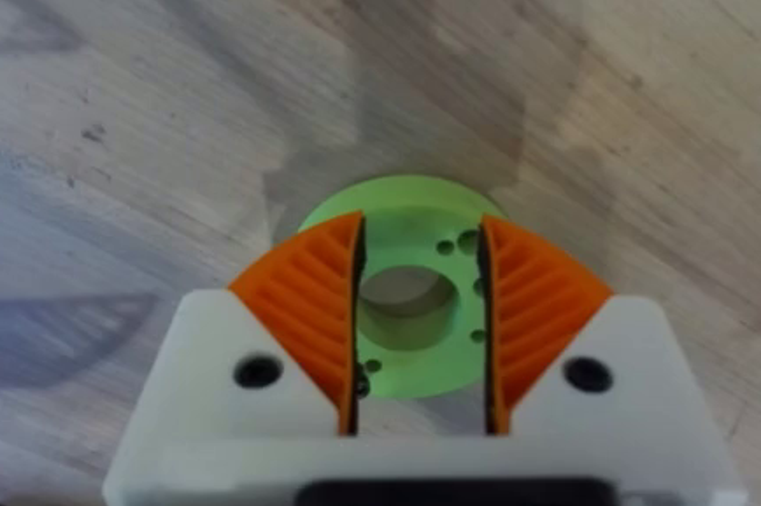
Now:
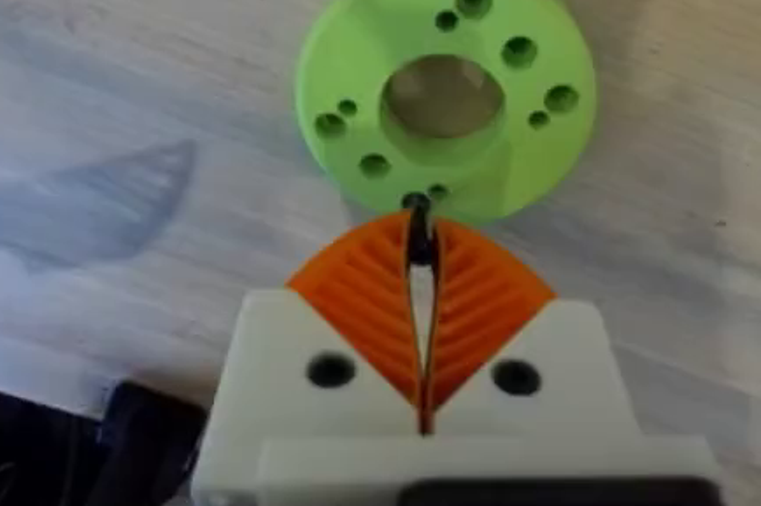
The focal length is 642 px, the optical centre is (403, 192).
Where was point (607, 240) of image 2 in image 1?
hidden
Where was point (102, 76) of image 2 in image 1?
[86, 227]
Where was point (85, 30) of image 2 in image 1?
[83, 188]
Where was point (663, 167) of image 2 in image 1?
hidden
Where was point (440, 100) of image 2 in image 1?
[396, 298]
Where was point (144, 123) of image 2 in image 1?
[113, 272]
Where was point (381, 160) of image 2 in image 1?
hidden
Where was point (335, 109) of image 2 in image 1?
hidden
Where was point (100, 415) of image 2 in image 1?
out of view
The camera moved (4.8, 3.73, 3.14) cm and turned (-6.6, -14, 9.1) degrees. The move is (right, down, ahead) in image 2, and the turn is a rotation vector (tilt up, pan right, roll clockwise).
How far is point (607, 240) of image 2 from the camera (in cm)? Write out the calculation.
Same point in image 1: hidden, so can't triangulate
Estimated depth ≈ 23.6 cm
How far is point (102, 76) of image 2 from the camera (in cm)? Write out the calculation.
Same point in image 1: (86, 227)
Lens distortion: small
Without the rotation = (86, 227) rotated by (6.6, 14, -9.1) degrees = (266, 187)
Disparity in x = 266 - 102 = 164 px
Pixels from centre = 266 - 403 = -137 px
Depth = (focal length · move right - pixels from centre · move ahead) / disparity = (642 · 4.8 - (-137) · 3.14) / 164 = (3081.6 - (-430.18)) / 164 = 3511.78 / 164 = 21.4 cm
